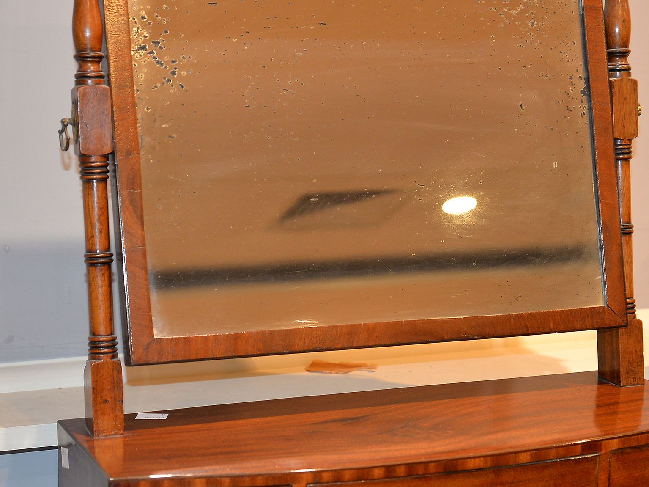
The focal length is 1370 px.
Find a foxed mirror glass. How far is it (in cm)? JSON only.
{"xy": [357, 141], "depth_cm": 118.6}
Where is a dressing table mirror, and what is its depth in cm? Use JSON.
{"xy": [361, 240], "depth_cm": 118.5}
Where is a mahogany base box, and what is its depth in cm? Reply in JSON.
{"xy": [385, 481], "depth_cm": 107.9}
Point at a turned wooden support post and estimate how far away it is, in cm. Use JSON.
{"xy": [92, 163], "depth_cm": 111.5}
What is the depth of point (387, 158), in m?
1.195
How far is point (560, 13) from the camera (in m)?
1.248
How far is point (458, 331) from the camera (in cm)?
120.4
